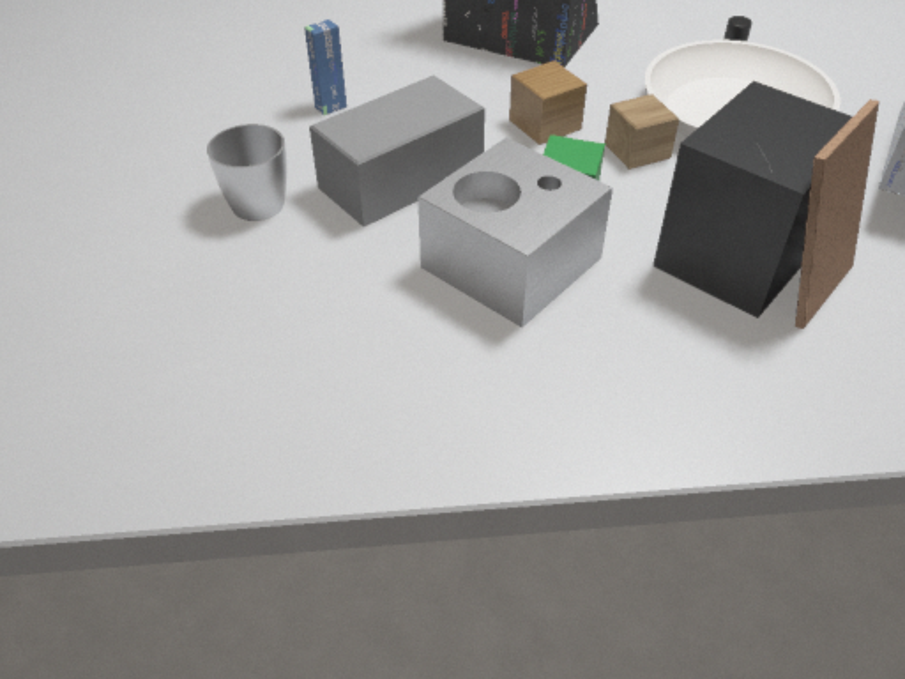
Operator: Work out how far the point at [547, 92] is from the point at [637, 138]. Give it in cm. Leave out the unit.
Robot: 7
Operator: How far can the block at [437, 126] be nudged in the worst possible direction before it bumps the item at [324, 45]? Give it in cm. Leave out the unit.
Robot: 7
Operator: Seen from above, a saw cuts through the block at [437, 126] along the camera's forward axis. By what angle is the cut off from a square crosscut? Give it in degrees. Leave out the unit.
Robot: 39
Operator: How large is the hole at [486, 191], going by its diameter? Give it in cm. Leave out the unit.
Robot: 4
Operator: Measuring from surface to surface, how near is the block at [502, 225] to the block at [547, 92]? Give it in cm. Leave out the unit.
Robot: 8
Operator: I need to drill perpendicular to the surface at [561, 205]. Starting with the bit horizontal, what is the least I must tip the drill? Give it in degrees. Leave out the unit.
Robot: 90
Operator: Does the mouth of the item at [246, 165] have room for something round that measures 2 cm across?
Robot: Yep.
